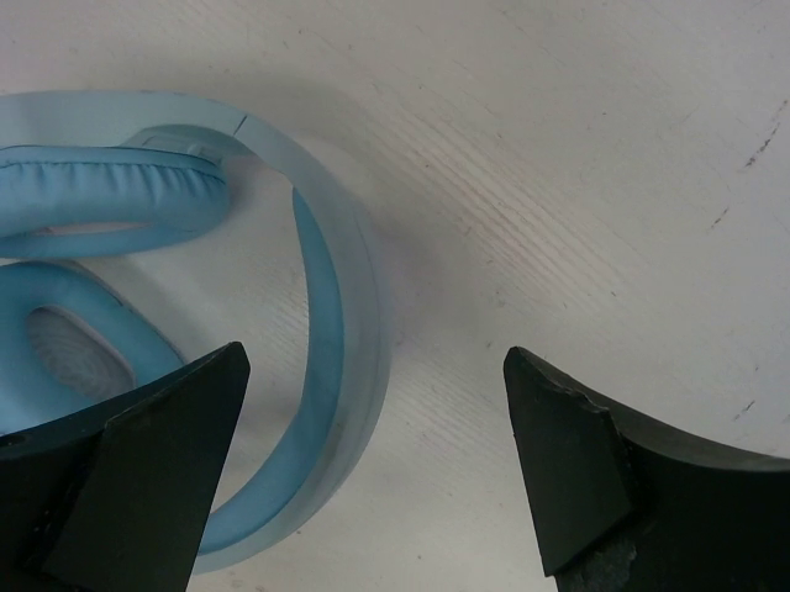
If this photo were mirrored left to right, would the headphones at pixel [111, 173] end up on the right half?
(A) yes (B) no

A

Where would you grab the headphones at pixel [111, 173], its left or right side, to pull it in toward the middle of the image?
(A) right (B) left

A

